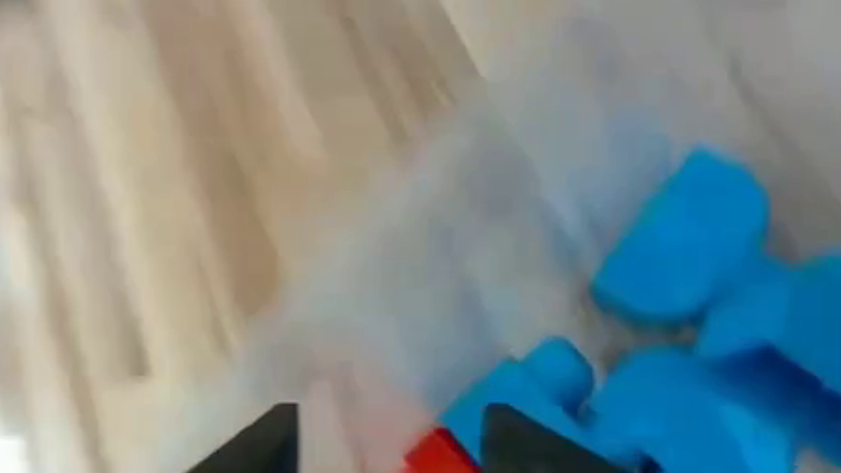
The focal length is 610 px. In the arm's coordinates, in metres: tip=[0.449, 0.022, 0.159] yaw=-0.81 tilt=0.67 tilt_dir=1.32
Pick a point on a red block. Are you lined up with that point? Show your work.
Red block: pixel (443, 466)
Where the gripper would land if lowered vertically: (517, 444)
Offset right in the picture ≈ -0.019 m
Offset up in the picture ≈ -0.008 m
Picture right, in the arm's axes = (cos(yaw), sin(yaw)) = (cos(-0.81), sin(-0.81)) = (0.689, -0.724)
Picture up, in the arm's axes = (-sin(yaw), cos(yaw)) = (0.724, 0.689)
Move = offset right × picture right + offset up × picture up = -0.019 × (0.689, -0.724) + (-0.008) × (0.724, 0.689) = (-0.019, 0.008) m
New position = tip + move = (0.449, 0.022) + (-0.019, 0.008) = (0.430, 0.030) m
Length of the move = √((-0.019)² + 0.008²) = 0.021 m
Lined up (within 0.02 m)? 0.021 ≥ 0.02, so no
